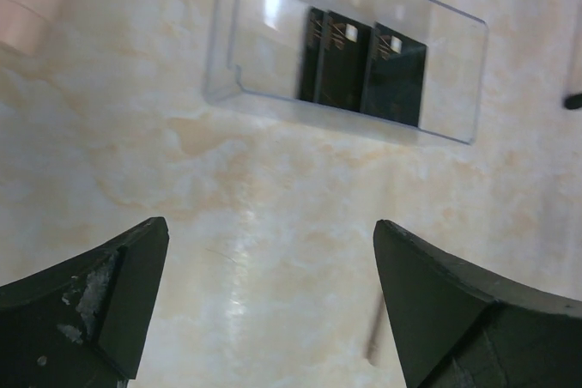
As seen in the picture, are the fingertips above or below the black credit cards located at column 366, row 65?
Below
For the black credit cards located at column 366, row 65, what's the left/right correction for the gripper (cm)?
Right 8 cm
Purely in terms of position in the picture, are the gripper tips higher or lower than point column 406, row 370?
Higher
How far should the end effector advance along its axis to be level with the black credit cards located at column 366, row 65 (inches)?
Approximately 7 in
